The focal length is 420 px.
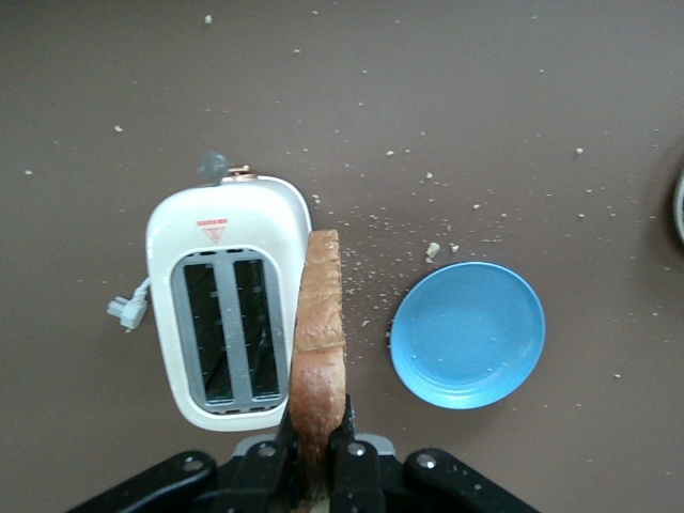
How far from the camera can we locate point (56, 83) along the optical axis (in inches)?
17.50

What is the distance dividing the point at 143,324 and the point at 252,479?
1.541ft

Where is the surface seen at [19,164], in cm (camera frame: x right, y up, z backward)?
(-36.5, 10.9, -46.0)

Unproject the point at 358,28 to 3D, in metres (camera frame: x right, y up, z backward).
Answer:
(0.014, 0.256, -0.452)

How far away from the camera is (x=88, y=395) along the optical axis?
52.7 cm

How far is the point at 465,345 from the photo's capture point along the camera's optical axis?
21.28 inches

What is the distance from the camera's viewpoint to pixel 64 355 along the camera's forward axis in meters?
0.513

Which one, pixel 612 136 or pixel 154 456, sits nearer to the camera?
pixel 612 136

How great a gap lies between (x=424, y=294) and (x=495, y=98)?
244 mm

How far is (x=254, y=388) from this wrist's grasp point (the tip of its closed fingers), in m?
0.227

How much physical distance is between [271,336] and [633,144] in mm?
483

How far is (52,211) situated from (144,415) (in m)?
0.278

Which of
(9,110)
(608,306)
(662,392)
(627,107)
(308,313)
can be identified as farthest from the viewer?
(662,392)

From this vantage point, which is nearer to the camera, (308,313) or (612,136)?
(308,313)

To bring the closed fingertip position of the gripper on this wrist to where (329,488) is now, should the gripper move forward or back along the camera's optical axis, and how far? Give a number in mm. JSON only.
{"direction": "back", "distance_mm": 37}

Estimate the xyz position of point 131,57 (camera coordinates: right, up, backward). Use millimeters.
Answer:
(-231, 220, -444)

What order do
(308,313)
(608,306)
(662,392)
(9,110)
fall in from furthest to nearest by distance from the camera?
1. (662,392)
2. (608,306)
3. (9,110)
4. (308,313)

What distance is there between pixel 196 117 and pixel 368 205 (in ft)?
0.719

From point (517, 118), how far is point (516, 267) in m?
0.182

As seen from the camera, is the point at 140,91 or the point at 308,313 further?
the point at 140,91

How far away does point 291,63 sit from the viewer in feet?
1.495

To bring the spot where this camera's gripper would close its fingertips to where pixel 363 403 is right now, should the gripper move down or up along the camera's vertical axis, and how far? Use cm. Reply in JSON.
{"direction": "down", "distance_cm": 12.9}

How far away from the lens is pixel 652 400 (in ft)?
1.912

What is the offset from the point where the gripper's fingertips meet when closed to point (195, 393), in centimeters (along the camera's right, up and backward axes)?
(-12.2, -5.5, -19.8)

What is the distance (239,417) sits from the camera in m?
0.368

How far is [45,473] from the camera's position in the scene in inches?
21.56

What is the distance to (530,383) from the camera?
56.5 centimetres
